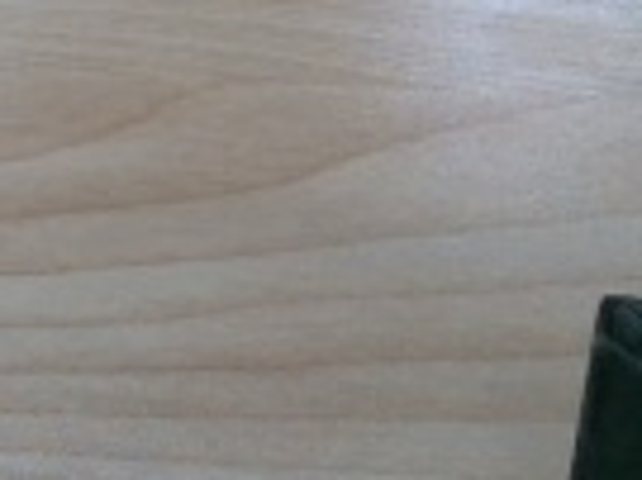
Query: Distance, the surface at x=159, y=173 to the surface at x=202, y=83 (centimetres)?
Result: 2.1 cm
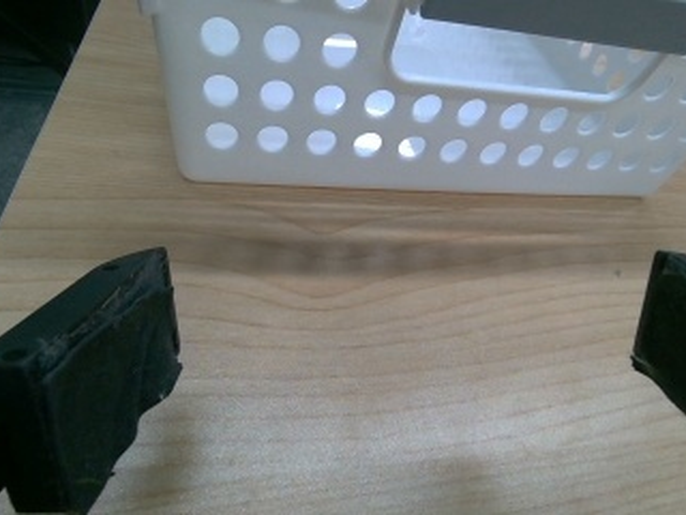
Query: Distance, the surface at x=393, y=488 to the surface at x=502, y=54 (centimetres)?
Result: 23.3 cm
